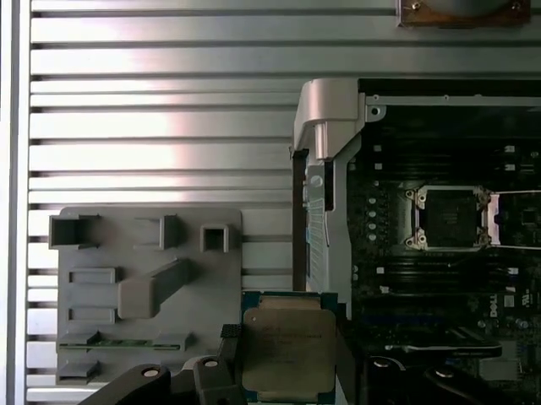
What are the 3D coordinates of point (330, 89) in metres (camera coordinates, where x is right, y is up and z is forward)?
(0.044, 0.083, 0.236)

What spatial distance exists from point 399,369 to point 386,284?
0.28 metres

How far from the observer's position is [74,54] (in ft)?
1.35

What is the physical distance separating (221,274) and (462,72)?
1.259 ft

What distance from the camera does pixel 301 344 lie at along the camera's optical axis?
15.2 centimetres

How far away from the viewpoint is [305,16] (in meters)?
0.41

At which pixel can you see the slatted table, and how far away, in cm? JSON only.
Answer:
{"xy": [153, 126], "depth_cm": 40.9}

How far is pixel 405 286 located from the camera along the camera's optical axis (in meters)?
0.38

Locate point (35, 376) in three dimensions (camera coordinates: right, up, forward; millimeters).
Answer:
(-281, -207, 401)

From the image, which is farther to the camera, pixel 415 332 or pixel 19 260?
pixel 19 260

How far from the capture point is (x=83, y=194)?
408 millimetres

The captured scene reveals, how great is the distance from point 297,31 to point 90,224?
34.6 cm

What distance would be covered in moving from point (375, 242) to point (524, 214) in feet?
0.58

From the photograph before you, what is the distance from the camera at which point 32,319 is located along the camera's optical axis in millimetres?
403

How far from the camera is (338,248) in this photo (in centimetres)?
23.2

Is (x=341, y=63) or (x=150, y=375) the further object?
(x=341, y=63)

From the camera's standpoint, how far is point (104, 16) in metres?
0.41

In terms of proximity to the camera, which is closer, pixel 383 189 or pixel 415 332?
pixel 415 332
